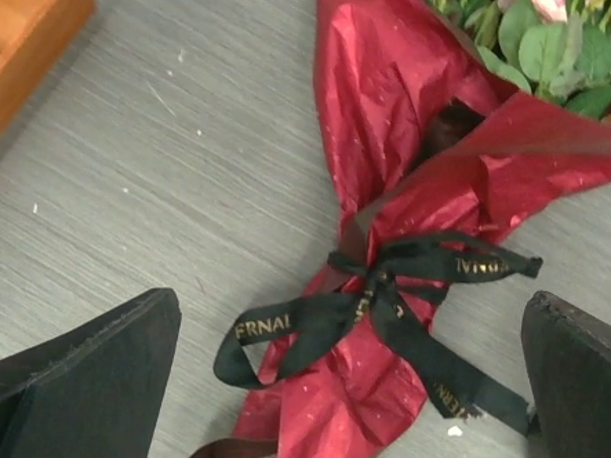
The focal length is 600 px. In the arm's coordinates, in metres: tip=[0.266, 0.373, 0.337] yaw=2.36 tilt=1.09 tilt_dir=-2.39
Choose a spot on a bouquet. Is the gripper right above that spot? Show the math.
Bouquet: pixel (512, 44)
Spot straight below the gripper: (327, 339)
Error right in the picture ≈ 0.140 m
Error up in the picture ≈ 0.222 m
Picture right, in the arm's axes = (cos(yaw), sin(yaw)) = (cos(2.36), sin(2.36)) = (-0.710, 0.704)
Picture up, in the arm's axes = (-sin(yaw), cos(yaw)) = (-0.704, -0.710)
Move = error right · picture right + error up · picture up = 0.140 · (-0.710, 0.704) + 0.222 · (-0.704, -0.710) = (-0.256, -0.059) m
New position = tip + move = (0.266, 0.373) + (-0.256, -0.059) = (0.010, 0.314) m
Distance to move = √((-0.256)² + (-0.059)²) = 0.263 m
Lined up (within 0.02 m)? 0.263 ≥ 0.02, so no
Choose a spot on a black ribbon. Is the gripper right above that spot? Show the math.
Black ribbon: pixel (447, 258)
Spot straight below the gripper: (327, 339)
Error right in the picture ≈ 0.085 m
Error up in the picture ≈ 0.058 m
Picture right, in the arm's axes = (cos(yaw), sin(yaw)) = (cos(2.36), sin(2.36)) = (-0.710, 0.704)
Picture up, in the arm's axes = (-sin(yaw), cos(yaw)) = (-0.704, -0.710)
Move = error right · picture right + error up · picture up = 0.085 · (-0.710, 0.704) + 0.058 · (-0.704, -0.710) = (-0.101, 0.019) m
New position = tip + move = (0.266, 0.373) + (-0.101, 0.019) = (0.165, 0.392) m
Distance to move = √((-0.101)² + 0.019²) = 0.103 m
Lined up (within 0.02 m)? 0.103 ≥ 0.02, so no
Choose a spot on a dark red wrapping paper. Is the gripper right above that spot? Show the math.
Dark red wrapping paper: pixel (399, 65)
Spot straight below the gripper: (327, 339)
Error right in the picture ≈ 0.048 m
Error up in the picture ≈ 0.187 m
Picture right, in the arm's axes = (cos(yaw), sin(yaw)) = (cos(2.36), sin(2.36)) = (-0.710, 0.704)
Picture up, in the arm's axes = (-sin(yaw), cos(yaw)) = (-0.704, -0.710)
Move = error right · picture right + error up · picture up = 0.048 · (-0.710, 0.704) + 0.187 · (-0.704, -0.710) = (-0.166, -0.099) m
New position = tip + move = (0.266, 0.373) + (-0.166, -0.099) = (0.100, 0.274) m
Distance to move = √((-0.166)² + (-0.099)²) = 0.193 m
Lined up (within 0.02 m)? 0.193 ≥ 0.02, so no
